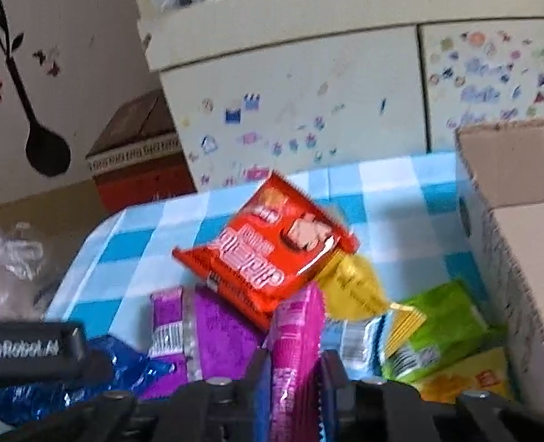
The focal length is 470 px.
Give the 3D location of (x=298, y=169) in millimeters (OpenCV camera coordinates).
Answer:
(29, -56, 506)

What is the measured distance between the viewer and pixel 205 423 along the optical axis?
0.078m

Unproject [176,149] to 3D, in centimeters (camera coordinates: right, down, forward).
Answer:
(-14.5, -10.8, 69.3)

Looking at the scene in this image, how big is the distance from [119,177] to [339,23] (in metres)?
0.441

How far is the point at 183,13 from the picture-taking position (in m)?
0.417

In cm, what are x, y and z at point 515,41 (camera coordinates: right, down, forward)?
(24.5, -18.8, 40.8)

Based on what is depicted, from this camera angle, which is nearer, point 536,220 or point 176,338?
point 176,338

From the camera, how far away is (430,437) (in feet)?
0.223

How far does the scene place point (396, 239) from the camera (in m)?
0.375

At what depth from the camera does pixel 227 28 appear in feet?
1.397

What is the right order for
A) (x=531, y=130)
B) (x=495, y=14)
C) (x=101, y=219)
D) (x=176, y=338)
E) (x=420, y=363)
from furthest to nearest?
1. (x=101, y=219)
2. (x=495, y=14)
3. (x=531, y=130)
4. (x=176, y=338)
5. (x=420, y=363)

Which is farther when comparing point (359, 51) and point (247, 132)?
point (247, 132)

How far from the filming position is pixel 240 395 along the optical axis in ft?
0.320

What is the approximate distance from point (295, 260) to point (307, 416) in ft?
0.639

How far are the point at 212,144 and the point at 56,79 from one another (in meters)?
0.654

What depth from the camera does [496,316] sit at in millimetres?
266

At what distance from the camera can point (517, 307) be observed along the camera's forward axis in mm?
221

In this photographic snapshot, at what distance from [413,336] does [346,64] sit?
0.283 meters

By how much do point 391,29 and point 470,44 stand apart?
0.273 ft

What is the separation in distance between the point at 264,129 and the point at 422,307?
269mm

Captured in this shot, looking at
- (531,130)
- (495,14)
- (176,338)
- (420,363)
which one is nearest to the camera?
(420,363)

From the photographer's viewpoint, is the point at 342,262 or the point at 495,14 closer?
the point at 342,262

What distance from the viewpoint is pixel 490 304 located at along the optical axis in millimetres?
286
